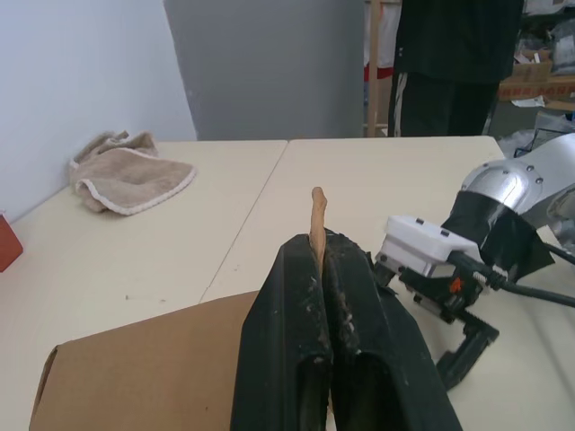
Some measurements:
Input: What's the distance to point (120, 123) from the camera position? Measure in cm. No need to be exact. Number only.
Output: 78
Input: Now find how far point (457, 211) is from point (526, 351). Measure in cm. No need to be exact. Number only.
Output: 14
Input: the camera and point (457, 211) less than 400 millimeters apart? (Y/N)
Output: Y
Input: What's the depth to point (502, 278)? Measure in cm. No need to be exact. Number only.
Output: 20
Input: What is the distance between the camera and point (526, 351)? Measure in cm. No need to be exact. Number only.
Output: 30
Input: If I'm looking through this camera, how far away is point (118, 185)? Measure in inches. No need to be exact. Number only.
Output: 23
